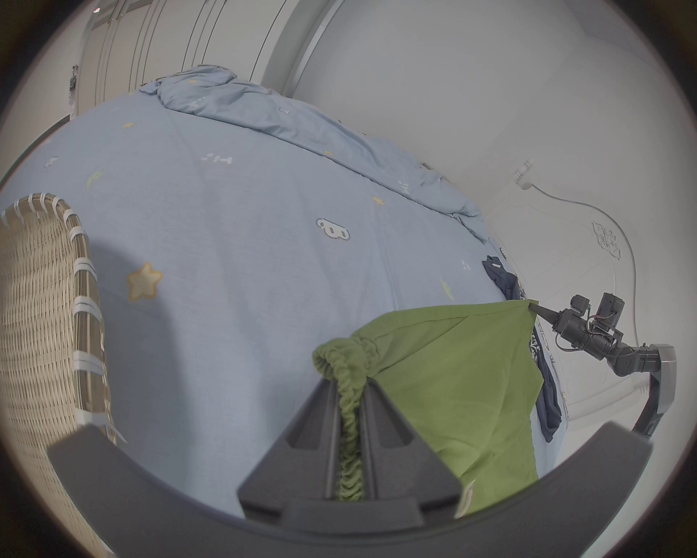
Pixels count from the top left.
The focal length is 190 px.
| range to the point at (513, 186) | 0.908m |
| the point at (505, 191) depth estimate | 0.960m |
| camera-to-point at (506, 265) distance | 0.837m |
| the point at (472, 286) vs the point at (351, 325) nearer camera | the point at (351, 325) |
